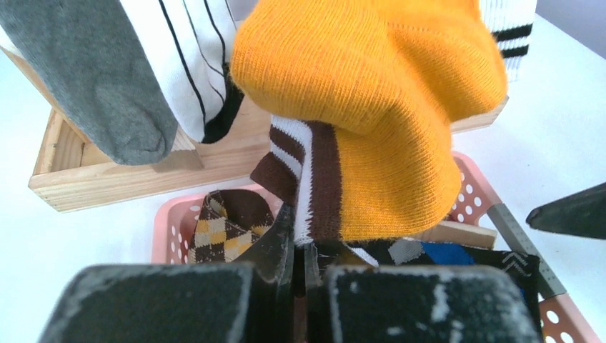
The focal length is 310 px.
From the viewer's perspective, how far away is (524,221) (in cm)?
35.5

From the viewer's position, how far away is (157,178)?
336 mm

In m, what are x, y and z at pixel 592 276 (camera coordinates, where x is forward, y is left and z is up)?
(0.319, -0.301, -0.108)

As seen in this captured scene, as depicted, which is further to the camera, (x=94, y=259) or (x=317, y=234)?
(x=94, y=259)

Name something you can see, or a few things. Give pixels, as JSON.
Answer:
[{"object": "brown-striped sock", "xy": [314, 186]}]

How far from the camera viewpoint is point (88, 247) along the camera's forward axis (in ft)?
1.04

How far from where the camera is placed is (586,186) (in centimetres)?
38.9

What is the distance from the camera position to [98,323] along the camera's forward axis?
30mm

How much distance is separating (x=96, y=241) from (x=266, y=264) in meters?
0.33

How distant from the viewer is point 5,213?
1.103 feet

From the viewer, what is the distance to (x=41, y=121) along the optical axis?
420 millimetres

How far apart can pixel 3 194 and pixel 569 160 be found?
0.71m

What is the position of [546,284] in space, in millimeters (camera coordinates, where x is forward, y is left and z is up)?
(230, -183, -85)

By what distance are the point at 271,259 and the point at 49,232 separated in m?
0.36

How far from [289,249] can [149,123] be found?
15.1 centimetres

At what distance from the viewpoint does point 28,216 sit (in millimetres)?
335

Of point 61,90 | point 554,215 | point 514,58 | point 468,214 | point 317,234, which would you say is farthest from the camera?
point 468,214

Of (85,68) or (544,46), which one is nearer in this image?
(85,68)
